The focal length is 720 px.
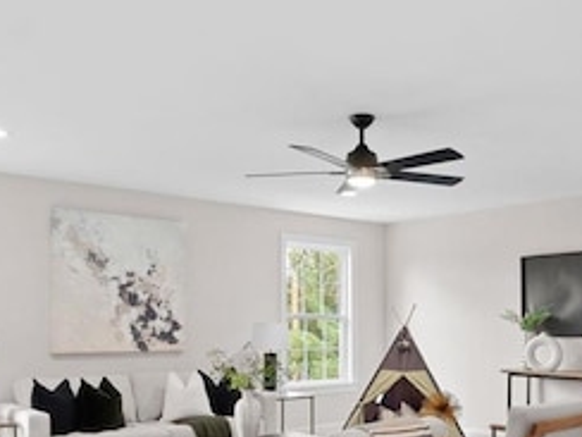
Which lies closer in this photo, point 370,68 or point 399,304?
point 370,68

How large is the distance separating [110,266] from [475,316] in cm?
362

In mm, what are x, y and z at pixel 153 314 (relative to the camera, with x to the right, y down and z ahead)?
(-1194, 876, 6628)

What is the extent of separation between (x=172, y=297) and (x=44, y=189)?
1.39 metres

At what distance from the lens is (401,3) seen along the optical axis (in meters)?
2.82

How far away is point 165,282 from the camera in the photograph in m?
6.72

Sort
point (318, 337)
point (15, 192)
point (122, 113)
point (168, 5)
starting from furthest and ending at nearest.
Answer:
point (318, 337) → point (15, 192) → point (122, 113) → point (168, 5)

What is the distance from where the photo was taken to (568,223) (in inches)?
259

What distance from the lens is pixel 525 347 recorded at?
6.76 meters

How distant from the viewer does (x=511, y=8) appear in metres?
2.82

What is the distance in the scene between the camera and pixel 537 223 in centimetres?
686

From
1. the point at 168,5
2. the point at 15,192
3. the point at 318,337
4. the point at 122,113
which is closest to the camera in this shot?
the point at 168,5

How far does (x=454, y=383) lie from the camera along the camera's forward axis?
749 centimetres

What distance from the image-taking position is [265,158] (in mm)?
5325

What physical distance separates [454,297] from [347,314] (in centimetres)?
127

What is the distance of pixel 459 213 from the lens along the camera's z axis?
25.1ft

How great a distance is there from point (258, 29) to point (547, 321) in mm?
4608

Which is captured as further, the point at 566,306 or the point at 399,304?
the point at 399,304

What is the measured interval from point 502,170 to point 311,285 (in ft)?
9.84

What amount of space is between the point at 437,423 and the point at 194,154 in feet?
9.49

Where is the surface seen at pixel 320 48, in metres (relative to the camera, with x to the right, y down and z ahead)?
(0.15, -0.72, 3.30)

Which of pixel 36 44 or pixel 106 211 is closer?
pixel 36 44

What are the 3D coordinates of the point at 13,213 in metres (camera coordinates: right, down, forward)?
(-2.14, 0.00, 6.10)
